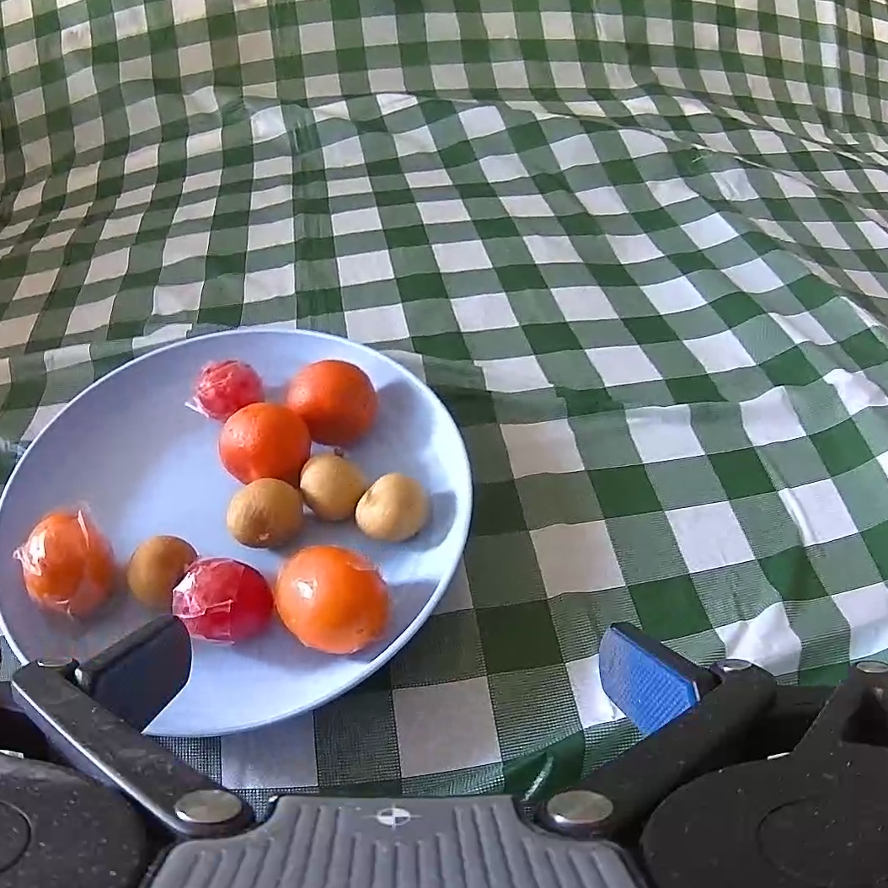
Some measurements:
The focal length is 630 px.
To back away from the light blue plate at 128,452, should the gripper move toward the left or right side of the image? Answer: right
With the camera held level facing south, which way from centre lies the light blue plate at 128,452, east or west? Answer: east
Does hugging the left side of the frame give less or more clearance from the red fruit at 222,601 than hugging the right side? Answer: less
